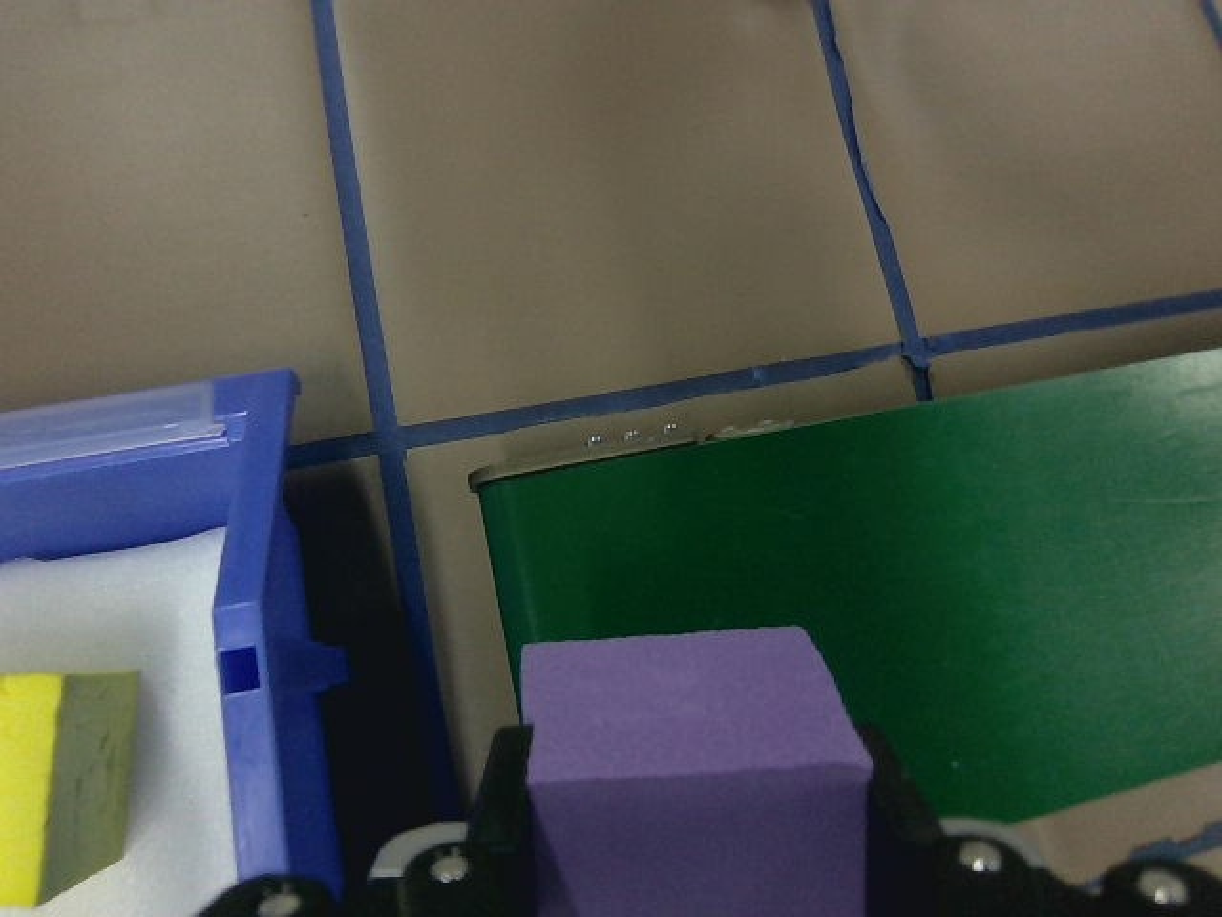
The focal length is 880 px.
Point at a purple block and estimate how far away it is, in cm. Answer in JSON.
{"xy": [697, 778], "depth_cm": 12.7}
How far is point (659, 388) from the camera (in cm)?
39.0
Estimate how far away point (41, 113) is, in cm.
38.4
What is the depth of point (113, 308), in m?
0.367
